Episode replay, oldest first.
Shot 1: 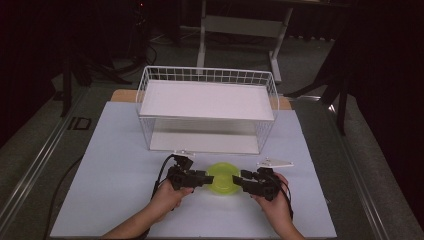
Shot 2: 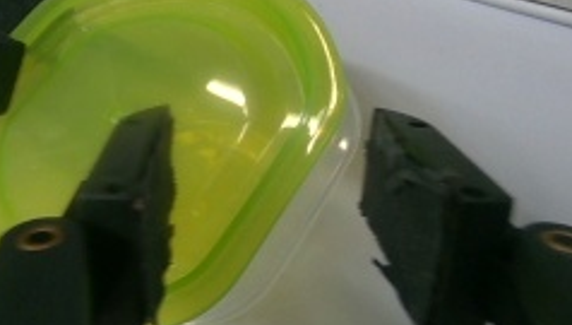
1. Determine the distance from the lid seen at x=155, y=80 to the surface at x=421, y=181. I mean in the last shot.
approx. 7.7 centimetres
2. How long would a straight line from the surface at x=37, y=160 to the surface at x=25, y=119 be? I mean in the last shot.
approx. 2.3 centimetres
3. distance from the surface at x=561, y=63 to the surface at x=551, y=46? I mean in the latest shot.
approx. 0.7 centimetres
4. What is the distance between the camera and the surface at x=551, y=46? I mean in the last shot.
approx. 17.7 centimetres
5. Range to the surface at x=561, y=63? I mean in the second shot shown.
approx. 17.4 centimetres
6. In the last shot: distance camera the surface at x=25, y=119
approx. 13.8 centimetres
